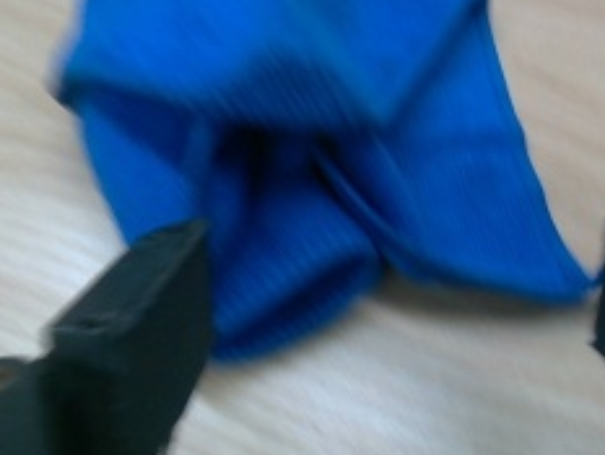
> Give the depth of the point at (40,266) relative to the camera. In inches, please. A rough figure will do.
Roughly 7 in
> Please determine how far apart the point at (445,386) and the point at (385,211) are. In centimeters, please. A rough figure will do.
Roughly 5 cm
